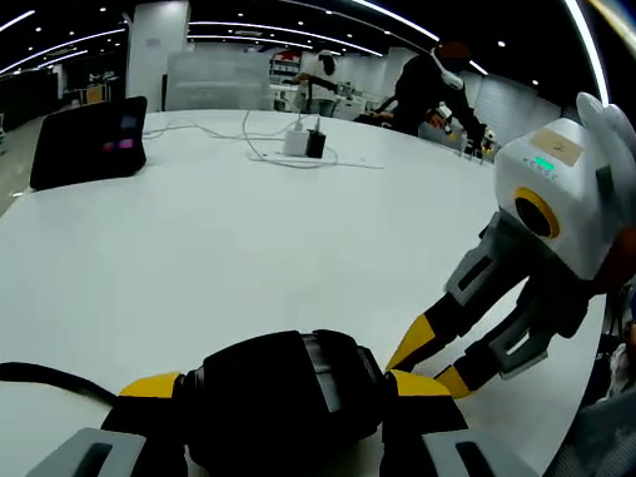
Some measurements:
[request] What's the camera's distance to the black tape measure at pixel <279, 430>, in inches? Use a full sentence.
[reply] Judging by eye, the black tape measure at pixel <279, 430> is 2.6 inches from the camera.
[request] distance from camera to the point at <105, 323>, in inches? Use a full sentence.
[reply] The distance between the lens and the point at <105, 323> is 5.6 inches.
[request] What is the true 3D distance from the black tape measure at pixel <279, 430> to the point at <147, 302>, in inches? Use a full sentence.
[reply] The estimated distance from the point at <147, 302> to the black tape measure at pixel <279, 430> is 6.3 inches.
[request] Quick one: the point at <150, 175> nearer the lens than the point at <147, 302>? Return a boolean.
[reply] false
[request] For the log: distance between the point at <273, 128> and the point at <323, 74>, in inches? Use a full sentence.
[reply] A straight line from the point at <273, 128> to the point at <323, 74> would be 92.3 inches long.
